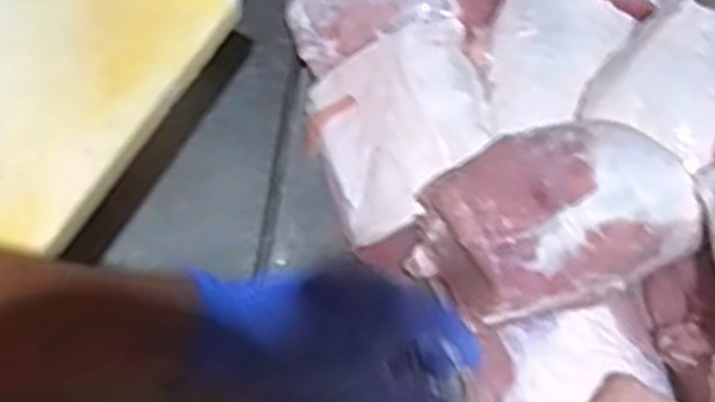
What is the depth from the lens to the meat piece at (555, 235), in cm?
64.0
